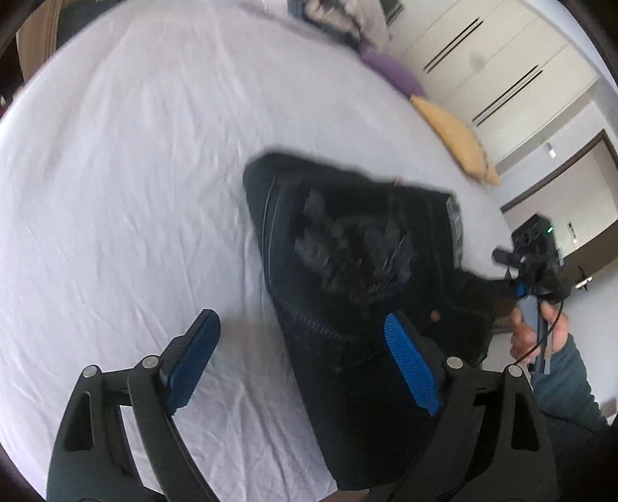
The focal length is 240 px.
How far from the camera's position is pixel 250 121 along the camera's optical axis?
8.94 inches

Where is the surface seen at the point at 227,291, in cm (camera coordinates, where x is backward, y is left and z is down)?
(-14.4, 4.9, 2.5)

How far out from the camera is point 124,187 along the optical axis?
0.420 ft

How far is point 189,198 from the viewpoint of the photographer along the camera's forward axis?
0.154 metres

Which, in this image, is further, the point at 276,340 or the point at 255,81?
the point at 255,81

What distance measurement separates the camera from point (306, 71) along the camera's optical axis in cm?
38.7

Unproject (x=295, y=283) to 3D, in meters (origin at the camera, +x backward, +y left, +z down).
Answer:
(-0.133, 0.005, 0.018)

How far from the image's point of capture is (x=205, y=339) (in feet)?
0.303

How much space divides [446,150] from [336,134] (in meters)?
0.649

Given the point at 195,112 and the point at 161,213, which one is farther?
the point at 195,112

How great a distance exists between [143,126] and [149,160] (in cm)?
4.5

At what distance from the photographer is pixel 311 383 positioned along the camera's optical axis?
0.417 ft

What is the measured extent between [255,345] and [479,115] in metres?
2.323

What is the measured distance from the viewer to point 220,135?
0.644ft

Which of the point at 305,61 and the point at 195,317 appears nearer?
the point at 195,317

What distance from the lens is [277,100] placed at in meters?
0.276

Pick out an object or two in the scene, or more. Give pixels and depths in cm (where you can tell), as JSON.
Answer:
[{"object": "white bed sheet", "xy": [128, 162], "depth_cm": 13.5}, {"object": "bundled duvet", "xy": [331, 19]}, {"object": "purple pillow", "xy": [390, 73], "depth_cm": 71.9}, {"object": "yellow pillow", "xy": [452, 135], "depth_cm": 66.8}]

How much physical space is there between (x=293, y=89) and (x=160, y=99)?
218mm
